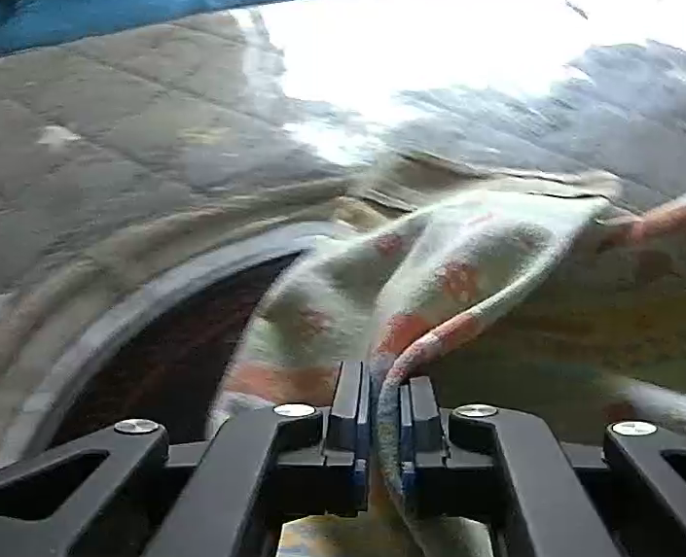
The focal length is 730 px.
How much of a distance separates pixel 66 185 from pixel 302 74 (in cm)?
13.5

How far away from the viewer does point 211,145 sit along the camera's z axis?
0.326 metres

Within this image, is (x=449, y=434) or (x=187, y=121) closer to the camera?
(x=449, y=434)

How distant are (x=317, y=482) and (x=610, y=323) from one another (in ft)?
0.401

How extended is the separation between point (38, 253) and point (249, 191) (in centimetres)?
9.5

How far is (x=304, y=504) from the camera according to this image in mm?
97

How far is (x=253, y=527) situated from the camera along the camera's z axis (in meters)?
0.077

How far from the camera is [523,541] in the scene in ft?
0.236

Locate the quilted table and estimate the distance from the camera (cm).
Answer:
(38, 182), 32.0 cm

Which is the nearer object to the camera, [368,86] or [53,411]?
[53,411]

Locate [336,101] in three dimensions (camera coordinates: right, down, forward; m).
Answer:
(-0.004, -0.086, 0.341)

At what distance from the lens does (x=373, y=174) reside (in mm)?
298

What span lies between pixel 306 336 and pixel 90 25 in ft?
4.054

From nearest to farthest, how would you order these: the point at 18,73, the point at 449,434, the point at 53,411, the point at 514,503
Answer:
the point at 514,503 < the point at 449,434 < the point at 53,411 < the point at 18,73

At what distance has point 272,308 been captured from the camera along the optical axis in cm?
21.0

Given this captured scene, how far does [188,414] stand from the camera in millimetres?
224

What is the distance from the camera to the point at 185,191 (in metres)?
0.304

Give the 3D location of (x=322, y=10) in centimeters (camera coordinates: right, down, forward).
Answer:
(-1.4, -16.4, 42.0)
